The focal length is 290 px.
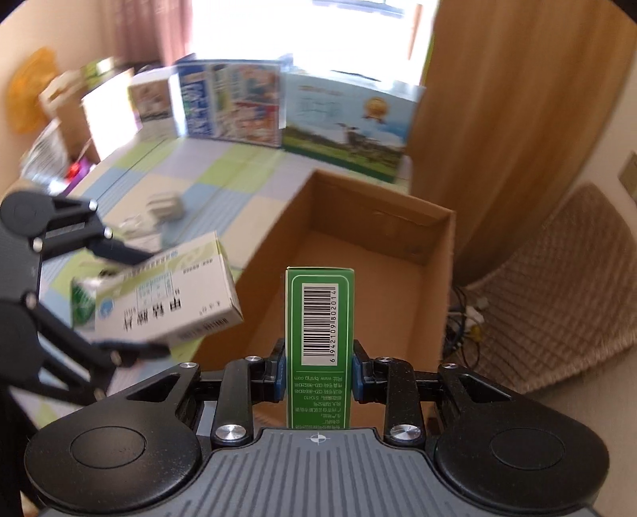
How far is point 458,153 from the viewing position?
64.9cm

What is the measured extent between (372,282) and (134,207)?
0.500 meters

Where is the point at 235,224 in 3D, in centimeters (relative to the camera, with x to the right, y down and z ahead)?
(-14.9, -9.2, 52.4)

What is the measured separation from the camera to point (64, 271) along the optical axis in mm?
433

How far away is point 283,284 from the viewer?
17.91 inches

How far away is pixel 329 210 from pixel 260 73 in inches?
13.75

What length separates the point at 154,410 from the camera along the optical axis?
60 mm

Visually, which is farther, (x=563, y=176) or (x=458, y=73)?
(x=563, y=176)

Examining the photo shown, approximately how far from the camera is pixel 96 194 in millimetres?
558

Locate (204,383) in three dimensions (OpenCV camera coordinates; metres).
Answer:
(-0.036, 0.034, 0.087)

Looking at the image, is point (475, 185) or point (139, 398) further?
point (475, 185)

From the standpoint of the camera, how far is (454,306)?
2.886ft

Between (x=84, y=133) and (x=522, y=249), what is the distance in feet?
5.763

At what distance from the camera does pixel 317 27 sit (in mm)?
958

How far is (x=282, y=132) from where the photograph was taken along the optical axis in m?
0.626

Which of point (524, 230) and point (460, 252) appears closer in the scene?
point (524, 230)

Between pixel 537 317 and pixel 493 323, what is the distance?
0.619 ft

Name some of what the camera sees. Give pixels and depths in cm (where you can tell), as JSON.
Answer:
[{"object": "cardboard box", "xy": [434, 278]}, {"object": "white box", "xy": [167, 297], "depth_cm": 20.0}, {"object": "checked tablecloth", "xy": [191, 175], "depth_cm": 60.2}, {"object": "green box", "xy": [319, 337], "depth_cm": 11.8}]
